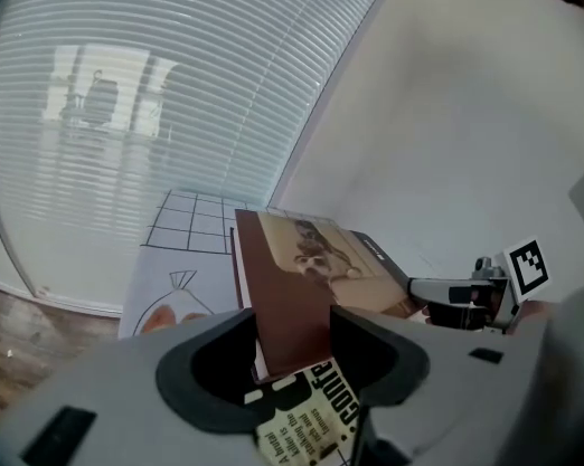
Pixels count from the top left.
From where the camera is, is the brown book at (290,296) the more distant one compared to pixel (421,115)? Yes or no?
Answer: no
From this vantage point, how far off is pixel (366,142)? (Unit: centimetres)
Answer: roughly 52 cm
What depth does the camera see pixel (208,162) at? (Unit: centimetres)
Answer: roughly 40 cm
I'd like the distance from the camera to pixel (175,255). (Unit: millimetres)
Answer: roughly 240 mm
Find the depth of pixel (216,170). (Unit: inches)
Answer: roughly 16 in
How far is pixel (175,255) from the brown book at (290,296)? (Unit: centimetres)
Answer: roughly 23 cm
